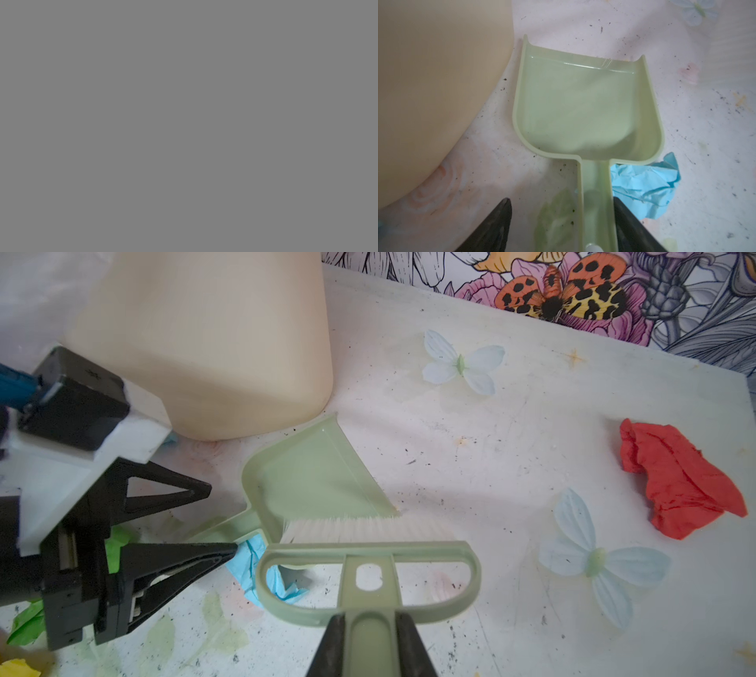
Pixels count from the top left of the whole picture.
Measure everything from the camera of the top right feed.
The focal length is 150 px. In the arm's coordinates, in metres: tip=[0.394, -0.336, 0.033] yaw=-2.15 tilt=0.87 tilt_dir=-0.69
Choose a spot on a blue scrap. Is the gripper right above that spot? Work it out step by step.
Blue scrap: at (648, 187)
Going straight down, the gripper lands at: (556, 205)
Error right in the image ≈ 0.067 m
Error up in the image ≈ 0.011 m
Image right, in the arm's axes = (cos(yaw), sin(yaw)) = (cos(-2.15), sin(-2.15)) = (-0.547, -0.837)
Image up, in the arm's axes = (-sin(yaw), cos(yaw)) = (0.837, -0.547)
Move = error right × image right + error up × image up = 0.067 × (-0.547, -0.837) + 0.011 × (0.837, -0.547) = (-0.027, -0.062) m
New position = tip + move = (0.394, -0.336) + (-0.027, -0.062) = (0.367, -0.398) m
Length of the move = √((-0.027)² + (-0.062)²) = 0.068 m
Lined up (within 0.02 m)? 0.068 ≥ 0.02, so no
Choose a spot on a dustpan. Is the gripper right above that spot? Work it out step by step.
Dustpan: at (583, 107)
Going straight down, the gripper lands at: (556, 205)
Error right in the image ≈ 0.025 m
Error up in the image ≈ 0.079 m
Image right, in the arm's axes = (cos(yaw), sin(yaw)) = (cos(-2.15), sin(-2.15)) = (-0.547, -0.837)
Image up, in the arm's axes = (-sin(yaw), cos(yaw)) = (0.837, -0.547)
Move = error right × image right + error up × image up = 0.025 × (-0.547, -0.837) + 0.079 × (0.837, -0.547) = (0.052, -0.064) m
New position = tip + move = (0.394, -0.336) + (0.052, -0.064) = (0.446, -0.400) m
Length of the move = √(0.052² + (-0.064)²) = 0.082 m
Lined up (within 0.02 m)? 0.082 ≥ 0.02, so no
